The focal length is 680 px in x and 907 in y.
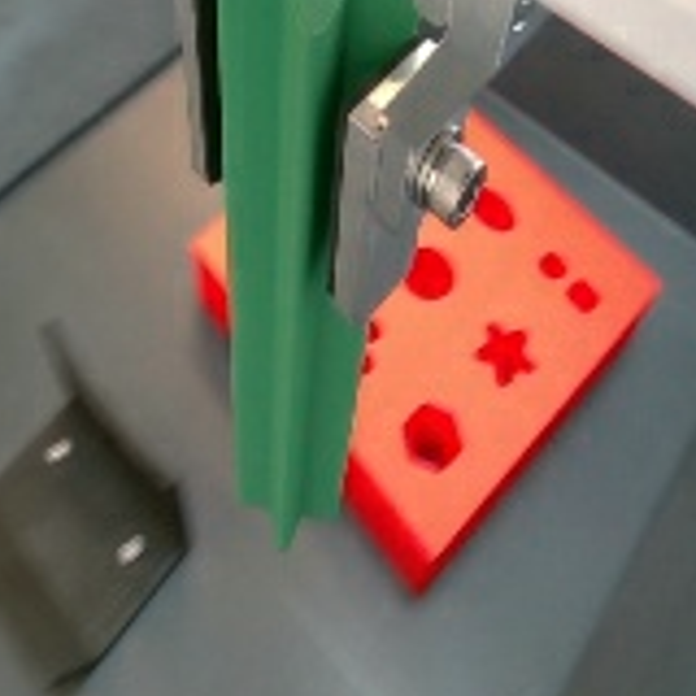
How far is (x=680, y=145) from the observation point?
55.5 centimetres

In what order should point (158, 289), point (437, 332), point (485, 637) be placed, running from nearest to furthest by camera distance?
point (485, 637)
point (437, 332)
point (158, 289)

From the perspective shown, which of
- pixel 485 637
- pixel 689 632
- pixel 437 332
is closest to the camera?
pixel 689 632

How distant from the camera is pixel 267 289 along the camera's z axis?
0.156 metres

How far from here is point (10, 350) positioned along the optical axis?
0.476 metres

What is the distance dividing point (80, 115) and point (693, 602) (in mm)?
528

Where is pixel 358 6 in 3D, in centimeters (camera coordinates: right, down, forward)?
(0.2, -4.5, 12.0)

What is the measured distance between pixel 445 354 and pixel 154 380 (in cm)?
20.4

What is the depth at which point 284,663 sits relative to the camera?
407 mm

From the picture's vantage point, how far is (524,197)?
514 millimetres

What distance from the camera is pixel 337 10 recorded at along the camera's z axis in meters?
0.115

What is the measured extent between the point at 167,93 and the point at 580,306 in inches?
14.75

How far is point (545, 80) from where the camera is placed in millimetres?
600

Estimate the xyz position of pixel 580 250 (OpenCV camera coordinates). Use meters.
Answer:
(0.161, -0.052, 0.497)

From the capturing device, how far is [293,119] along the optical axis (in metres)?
0.125

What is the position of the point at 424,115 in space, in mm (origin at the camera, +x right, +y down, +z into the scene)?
(12, -28, 110)

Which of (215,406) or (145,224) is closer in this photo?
(215,406)

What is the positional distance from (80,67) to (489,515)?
43.6 cm

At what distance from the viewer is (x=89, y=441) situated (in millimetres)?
445

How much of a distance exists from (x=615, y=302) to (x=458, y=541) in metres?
0.168

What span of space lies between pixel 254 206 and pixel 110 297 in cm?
39.5

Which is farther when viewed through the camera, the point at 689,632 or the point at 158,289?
the point at 158,289

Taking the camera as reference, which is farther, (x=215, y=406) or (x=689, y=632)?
(x=215, y=406)
